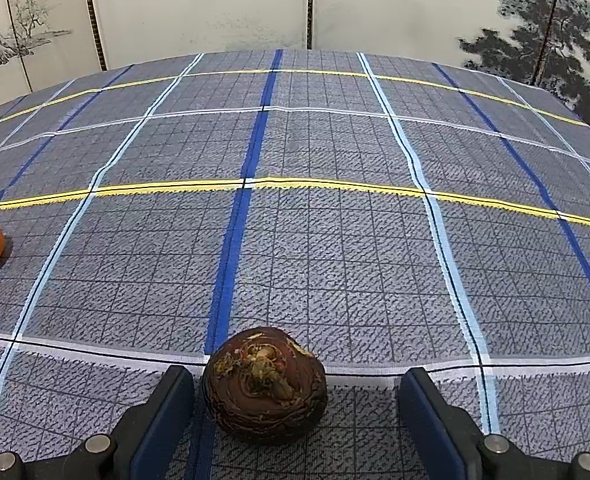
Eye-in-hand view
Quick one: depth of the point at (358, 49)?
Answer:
It's roughly 67.0 centimetres from the lens.
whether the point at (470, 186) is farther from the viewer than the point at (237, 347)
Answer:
yes
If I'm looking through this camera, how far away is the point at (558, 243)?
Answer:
Roughly 17.0 centimetres.
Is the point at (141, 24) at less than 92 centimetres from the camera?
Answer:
yes
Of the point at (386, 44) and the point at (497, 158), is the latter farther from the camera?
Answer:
no
